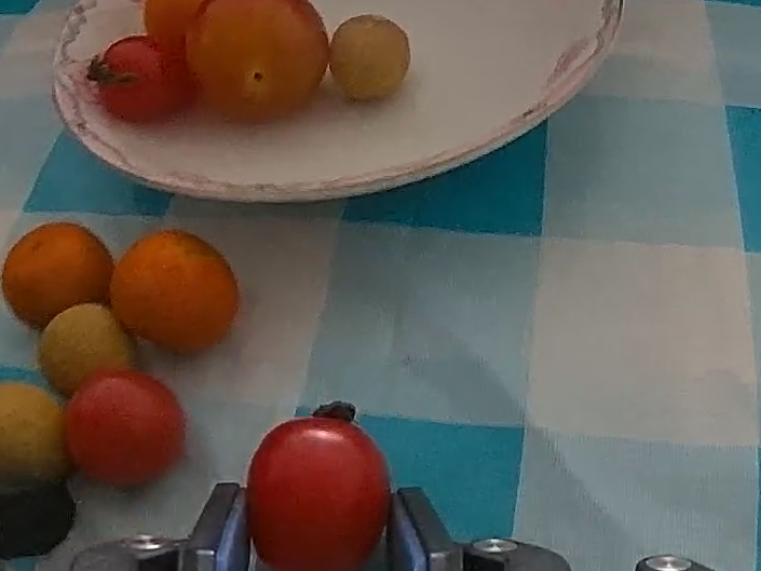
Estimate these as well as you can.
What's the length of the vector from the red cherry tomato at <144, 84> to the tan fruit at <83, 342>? Approx. 84 mm
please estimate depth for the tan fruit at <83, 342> Approx. 199 mm
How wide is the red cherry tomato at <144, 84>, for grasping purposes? Approx. 28 mm
